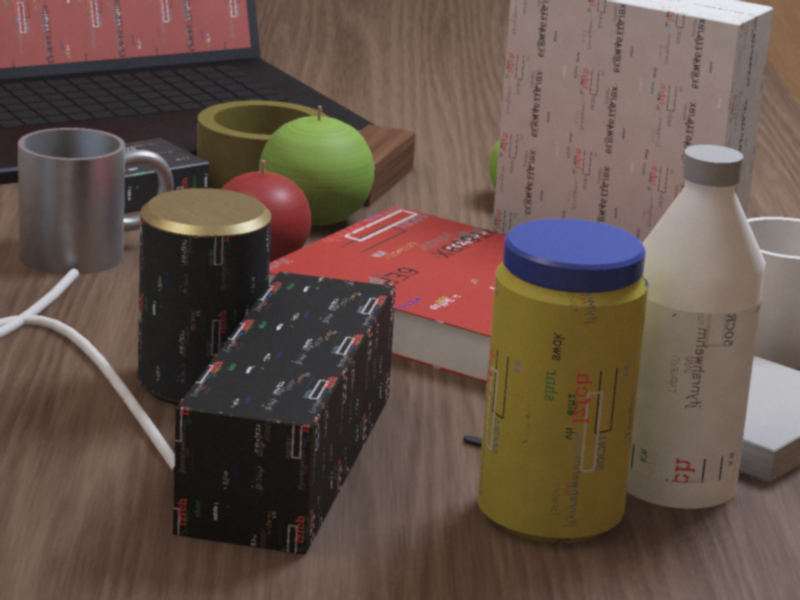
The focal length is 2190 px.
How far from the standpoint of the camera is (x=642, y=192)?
1.44m

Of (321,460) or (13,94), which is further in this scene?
(13,94)

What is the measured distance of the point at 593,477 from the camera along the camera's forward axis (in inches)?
43.51

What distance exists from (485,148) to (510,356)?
0.67 m

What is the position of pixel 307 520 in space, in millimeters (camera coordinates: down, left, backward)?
(109, 46, -1085)

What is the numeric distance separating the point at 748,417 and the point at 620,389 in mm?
165

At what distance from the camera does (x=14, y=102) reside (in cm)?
174.6

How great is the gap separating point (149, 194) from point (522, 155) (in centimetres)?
27.4

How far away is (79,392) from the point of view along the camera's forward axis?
1.26 metres

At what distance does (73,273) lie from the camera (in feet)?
4.66

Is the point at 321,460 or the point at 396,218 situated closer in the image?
the point at 321,460

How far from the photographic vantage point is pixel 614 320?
1076mm

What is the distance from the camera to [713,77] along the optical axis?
139.0 cm

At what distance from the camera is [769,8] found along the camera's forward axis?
141.5cm

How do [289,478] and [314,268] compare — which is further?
[314,268]

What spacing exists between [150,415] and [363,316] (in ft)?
0.45

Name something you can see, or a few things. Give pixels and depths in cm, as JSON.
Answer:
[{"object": "can", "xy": [196, 281], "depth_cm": 121.8}, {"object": "laptop", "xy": [134, 69], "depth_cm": 186.0}]

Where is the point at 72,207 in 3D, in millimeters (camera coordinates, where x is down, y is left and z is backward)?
(-60, 212, -1418)
